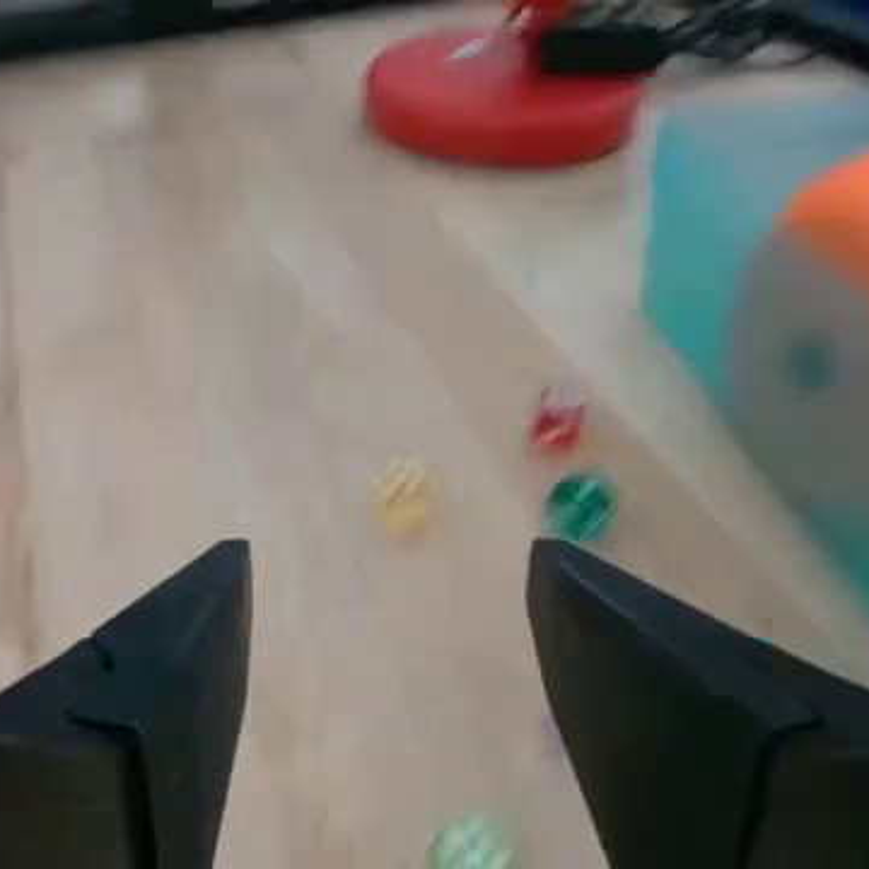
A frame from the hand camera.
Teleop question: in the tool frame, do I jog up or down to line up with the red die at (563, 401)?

down

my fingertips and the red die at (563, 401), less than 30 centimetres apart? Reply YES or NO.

YES

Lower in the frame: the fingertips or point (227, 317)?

the fingertips

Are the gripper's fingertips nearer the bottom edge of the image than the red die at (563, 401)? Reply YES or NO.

YES

